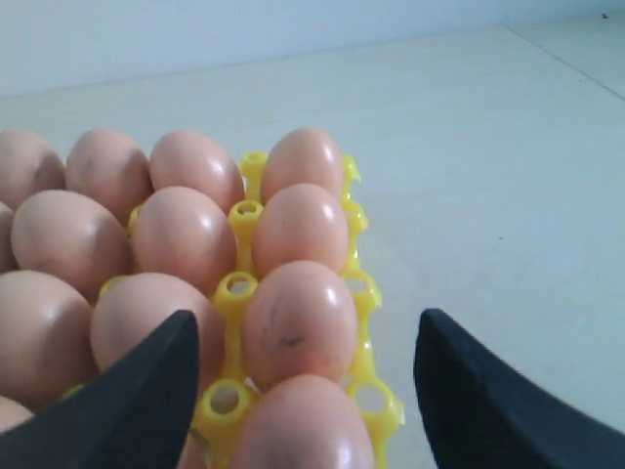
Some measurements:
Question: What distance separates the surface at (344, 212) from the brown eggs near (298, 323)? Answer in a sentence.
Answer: The actual distance between the surface at (344, 212) and the brown eggs near (298, 323) is close to 2.7 in.

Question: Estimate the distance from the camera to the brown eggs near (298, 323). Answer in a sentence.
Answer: The distance between the lens and the brown eggs near (298, 323) is 6.4 in.

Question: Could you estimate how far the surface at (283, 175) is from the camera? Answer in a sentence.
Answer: The z-distance from the camera to the surface at (283, 175) is 9.5 in.

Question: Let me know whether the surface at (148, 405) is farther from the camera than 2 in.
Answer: Yes

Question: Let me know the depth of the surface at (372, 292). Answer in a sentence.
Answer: Relative to the camera, the surface at (372, 292) sits at a depth of 8.0 in.

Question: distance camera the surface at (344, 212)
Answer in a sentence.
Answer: The depth of the surface at (344, 212) is 8.5 in.

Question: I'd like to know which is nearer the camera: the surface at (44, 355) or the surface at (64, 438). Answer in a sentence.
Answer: Measured from the camera, the closer of the surface at (44, 355) and the surface at (64, 438) is the surface at (64, 438).

